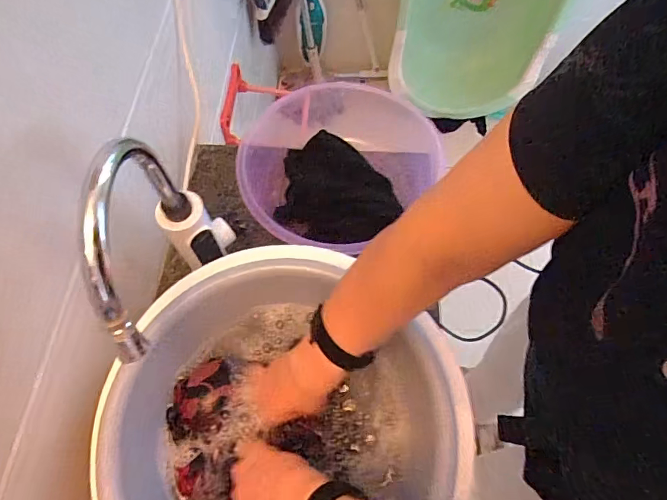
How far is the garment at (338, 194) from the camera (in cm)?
74.2
